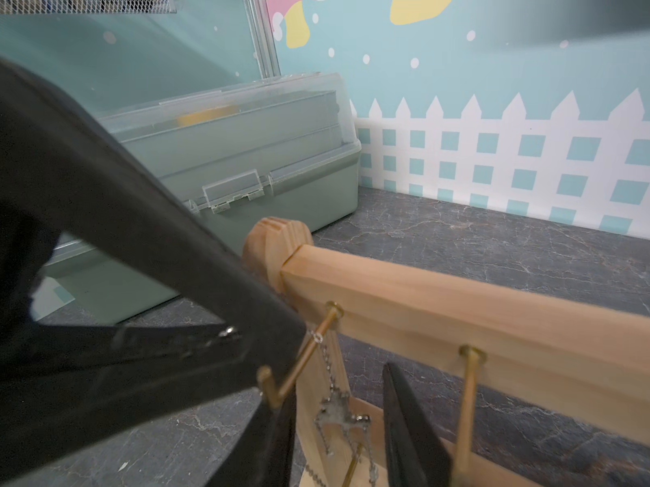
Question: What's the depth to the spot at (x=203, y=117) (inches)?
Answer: 13.3 in.

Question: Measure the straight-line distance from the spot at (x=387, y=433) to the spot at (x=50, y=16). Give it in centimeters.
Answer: The distance is about 61.3 cm.

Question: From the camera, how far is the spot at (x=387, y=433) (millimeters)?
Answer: Depth: 86 mm.

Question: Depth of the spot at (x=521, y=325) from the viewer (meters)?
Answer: About 0.061 m from the camera.

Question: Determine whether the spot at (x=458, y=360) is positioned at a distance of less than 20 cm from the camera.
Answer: yes

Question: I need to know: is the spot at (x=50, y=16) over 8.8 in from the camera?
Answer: yes

